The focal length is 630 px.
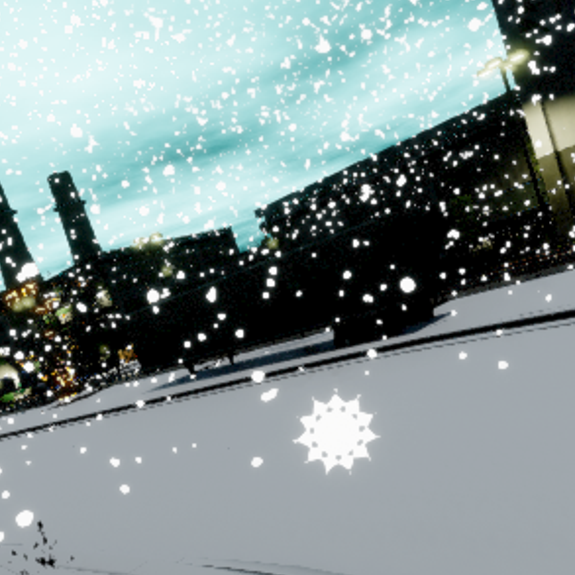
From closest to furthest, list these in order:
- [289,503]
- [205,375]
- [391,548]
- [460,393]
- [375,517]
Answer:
[391,548] < [375,517] < [289,503] < [460,393] < [205,375]

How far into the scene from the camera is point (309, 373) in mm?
19705

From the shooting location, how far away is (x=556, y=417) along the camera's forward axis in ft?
26.0

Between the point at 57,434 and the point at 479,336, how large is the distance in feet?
62.3

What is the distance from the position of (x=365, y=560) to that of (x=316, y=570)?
484 mm

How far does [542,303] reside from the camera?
634 inches

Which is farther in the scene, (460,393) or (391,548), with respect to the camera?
(460,393)

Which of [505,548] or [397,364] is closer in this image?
[505,548]

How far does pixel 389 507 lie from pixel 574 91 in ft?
106

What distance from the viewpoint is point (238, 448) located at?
12.6 meters

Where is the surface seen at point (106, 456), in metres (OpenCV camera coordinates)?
(-4.84, 4.67, 17.15)

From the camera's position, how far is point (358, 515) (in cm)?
701

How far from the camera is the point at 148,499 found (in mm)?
11080

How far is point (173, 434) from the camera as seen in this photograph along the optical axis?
17.0 meters

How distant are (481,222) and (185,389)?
2385 cm

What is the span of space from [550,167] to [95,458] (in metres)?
28.3

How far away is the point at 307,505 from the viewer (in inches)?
311

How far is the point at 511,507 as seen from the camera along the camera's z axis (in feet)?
19.1

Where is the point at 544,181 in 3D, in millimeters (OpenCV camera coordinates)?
(14406, -5753, 34560)

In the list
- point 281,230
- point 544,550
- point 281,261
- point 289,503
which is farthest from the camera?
point 281,230

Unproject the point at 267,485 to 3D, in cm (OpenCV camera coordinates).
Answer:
(-27, 306, 939)

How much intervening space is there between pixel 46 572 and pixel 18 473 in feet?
41.7

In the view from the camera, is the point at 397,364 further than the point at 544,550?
Yes
